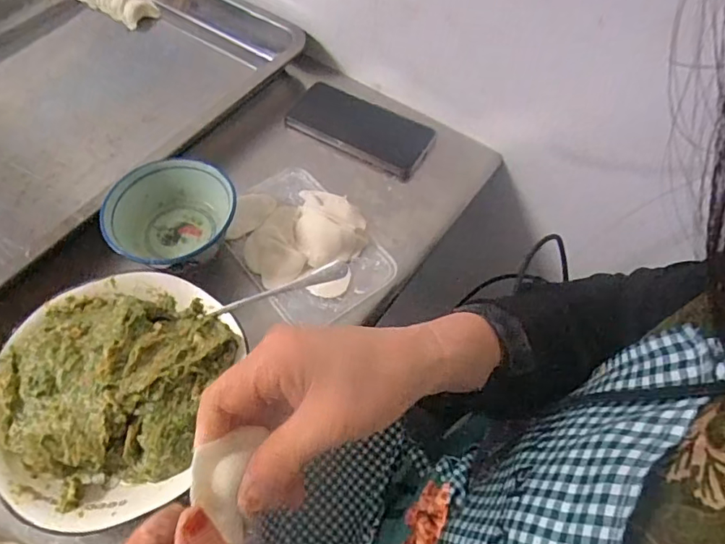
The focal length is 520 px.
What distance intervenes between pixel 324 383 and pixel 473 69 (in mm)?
433

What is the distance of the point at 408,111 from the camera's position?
0.623 m

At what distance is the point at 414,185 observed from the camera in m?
0.569

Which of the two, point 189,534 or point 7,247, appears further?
point 7,247

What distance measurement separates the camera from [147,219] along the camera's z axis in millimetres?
479

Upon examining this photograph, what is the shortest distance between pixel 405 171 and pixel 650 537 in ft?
1.393

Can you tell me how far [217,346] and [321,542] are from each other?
29.5 cm

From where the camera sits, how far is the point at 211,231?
0.490 m

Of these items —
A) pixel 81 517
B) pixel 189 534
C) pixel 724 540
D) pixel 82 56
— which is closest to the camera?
pixel 724 540

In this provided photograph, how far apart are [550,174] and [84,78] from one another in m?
0.589

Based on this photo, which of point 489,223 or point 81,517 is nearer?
point 81,517

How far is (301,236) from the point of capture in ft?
1.629

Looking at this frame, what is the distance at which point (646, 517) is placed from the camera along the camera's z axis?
22.3cm

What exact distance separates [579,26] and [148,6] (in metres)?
0.587

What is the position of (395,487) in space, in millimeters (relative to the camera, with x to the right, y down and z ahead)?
(31, 218, 538)

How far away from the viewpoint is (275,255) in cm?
48.8

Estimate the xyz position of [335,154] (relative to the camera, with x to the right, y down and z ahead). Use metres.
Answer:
(-0.032, -0.134, 0.582)

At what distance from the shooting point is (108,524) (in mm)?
338

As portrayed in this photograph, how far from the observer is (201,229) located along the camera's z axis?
49.0 cm

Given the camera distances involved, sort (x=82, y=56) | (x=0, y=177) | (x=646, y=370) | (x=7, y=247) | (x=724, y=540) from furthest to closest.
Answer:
1. (x=82, y=56)
2. (x=0, y=177)
3. (x=7, y=247)
4. (x=646, y=370)
5. (x=724, y=540)

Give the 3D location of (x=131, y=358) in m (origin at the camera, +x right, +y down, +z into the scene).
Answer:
(-0.169, 0.062, 0.370)

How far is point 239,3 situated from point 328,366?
0.594m

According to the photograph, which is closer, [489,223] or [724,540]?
[724,540]
